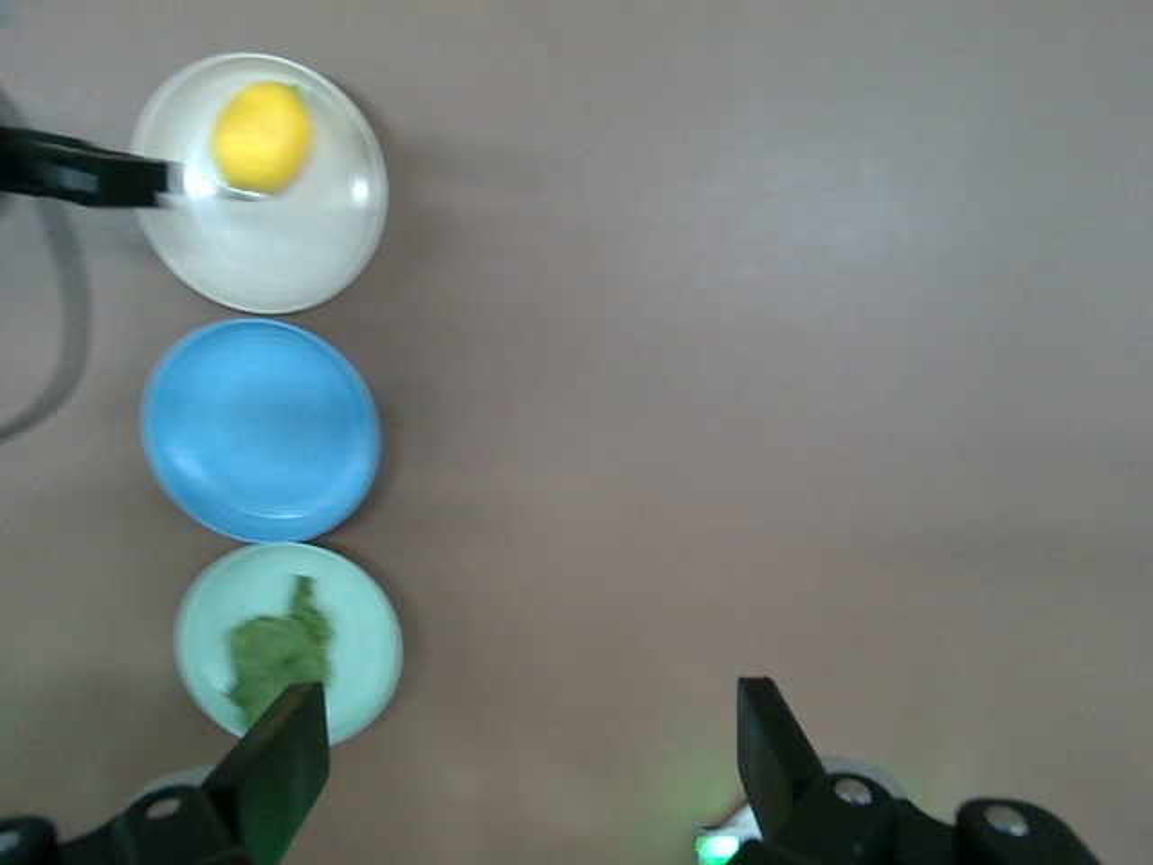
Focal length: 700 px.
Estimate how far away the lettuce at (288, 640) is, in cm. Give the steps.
Physical size ≈ 9.9 cm
Edges: (230, 674), (326, 620)
Size in pixels = √((326 - 230)² + (674 - 620)²) = 110 px
Distance from the camera = focal length × physical size / size in pixels = 700 × 9.9 / 110 = 63.0 cm
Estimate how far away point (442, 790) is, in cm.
68.5
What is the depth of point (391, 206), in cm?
57.9
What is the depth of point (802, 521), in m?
0.64
